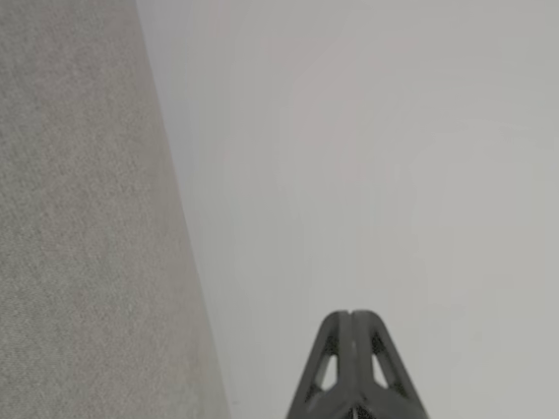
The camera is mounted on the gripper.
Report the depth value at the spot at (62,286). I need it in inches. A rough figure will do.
approximately 9 in
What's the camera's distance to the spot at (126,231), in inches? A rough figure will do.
approximately 12 in
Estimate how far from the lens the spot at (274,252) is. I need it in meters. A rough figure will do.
approximately 0.65 m
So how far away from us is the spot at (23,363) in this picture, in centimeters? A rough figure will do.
approximately 21 cm
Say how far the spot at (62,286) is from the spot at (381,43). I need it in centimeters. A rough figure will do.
approximately 40 cm
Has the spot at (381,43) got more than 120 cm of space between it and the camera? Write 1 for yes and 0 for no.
0
